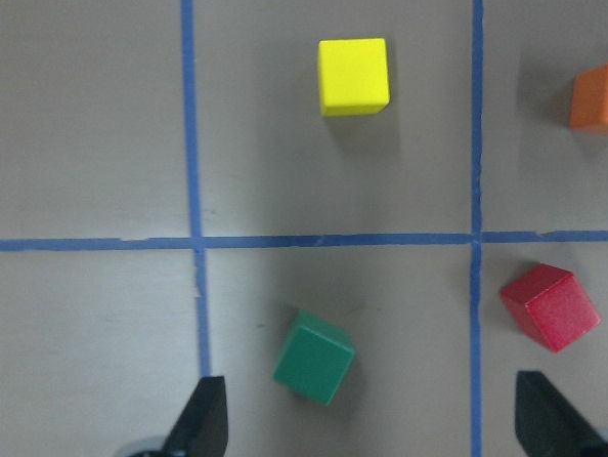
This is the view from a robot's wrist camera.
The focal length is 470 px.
- estimated depth of the block located at 547,300 (metres): 0.378
- the block located at 547,300 left/right from fingers (metres; count right as positive): 0.159
